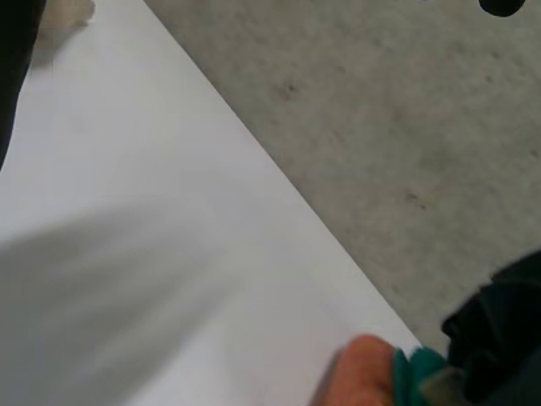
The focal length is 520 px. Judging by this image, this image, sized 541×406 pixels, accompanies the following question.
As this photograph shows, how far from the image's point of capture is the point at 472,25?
59.1cm

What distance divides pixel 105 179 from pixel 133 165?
42 mm

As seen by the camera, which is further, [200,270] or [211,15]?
[211,15]

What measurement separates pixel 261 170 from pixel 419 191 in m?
0.196

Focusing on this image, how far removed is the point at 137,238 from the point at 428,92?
17.02 inches

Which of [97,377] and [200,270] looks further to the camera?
[200,270]

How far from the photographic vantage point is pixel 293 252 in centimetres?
51.4

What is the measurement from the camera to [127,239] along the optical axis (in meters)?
0.306

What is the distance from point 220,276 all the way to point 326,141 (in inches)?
13.30

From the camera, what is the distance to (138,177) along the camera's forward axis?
1.188 feet

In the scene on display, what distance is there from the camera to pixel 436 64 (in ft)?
1.997

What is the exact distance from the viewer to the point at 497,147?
60.8 centimetres

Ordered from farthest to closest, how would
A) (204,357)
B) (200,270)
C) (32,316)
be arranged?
(200,270) → (204,357) → (32,316)

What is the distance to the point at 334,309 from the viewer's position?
0.500 meters

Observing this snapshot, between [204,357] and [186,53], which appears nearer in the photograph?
[204,357]

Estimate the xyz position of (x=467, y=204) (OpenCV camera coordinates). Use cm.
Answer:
(23.5, 0.2, 62.9)

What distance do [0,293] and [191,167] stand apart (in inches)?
9.67

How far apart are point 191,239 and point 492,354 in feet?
0.680

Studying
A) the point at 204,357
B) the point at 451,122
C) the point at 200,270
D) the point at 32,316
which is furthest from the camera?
the point at 451,122

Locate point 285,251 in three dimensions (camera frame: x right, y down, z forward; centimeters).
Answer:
(1.4, 4.5, 49.6)

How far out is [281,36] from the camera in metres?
0.651

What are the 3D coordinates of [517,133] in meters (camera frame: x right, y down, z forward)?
(0.284, -0.080, 0.600)

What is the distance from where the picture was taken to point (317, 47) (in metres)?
0.642
